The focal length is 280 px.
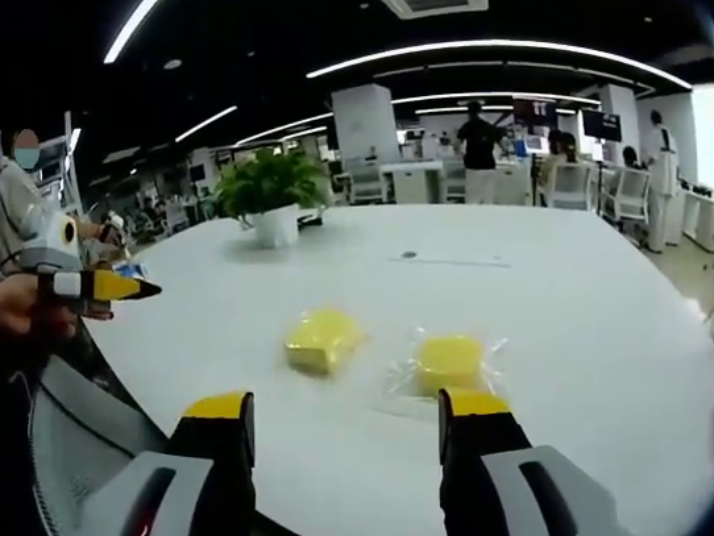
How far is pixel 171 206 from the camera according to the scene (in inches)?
185.49

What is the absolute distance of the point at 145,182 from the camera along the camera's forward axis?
14.931 ft

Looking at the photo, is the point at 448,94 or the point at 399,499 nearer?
the point at 399,499

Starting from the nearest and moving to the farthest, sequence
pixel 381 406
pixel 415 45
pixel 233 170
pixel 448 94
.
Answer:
pixel 381 406, pixel 233 170, pixel 415 45, pixel 448 94

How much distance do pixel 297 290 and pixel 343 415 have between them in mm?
349

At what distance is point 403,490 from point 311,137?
20.352ft

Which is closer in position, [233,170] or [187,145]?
[233,170]

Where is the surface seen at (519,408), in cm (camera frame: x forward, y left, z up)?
(23.7, -17.9, -15.2)

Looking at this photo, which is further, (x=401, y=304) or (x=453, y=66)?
(x=453, y=66)

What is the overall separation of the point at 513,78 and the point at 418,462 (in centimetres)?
669.5

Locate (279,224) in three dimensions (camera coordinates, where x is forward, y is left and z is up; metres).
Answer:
(0.855, 0.244, 0.139)

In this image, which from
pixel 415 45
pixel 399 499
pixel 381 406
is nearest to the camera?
pixel 399 499

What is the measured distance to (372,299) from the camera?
508 millimetres

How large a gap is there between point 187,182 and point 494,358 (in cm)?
668.1

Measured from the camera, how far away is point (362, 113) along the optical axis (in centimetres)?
507.7

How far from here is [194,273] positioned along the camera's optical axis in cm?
80.3

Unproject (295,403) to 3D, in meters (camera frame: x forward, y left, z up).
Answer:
(0.302, 0.073, -0.164)

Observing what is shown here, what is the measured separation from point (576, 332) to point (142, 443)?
1.979 ft

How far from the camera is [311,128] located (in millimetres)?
5433

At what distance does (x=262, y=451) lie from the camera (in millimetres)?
238

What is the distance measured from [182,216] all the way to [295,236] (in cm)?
528.7

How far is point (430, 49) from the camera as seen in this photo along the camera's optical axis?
315.5 cm

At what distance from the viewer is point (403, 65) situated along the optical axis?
4291 mm
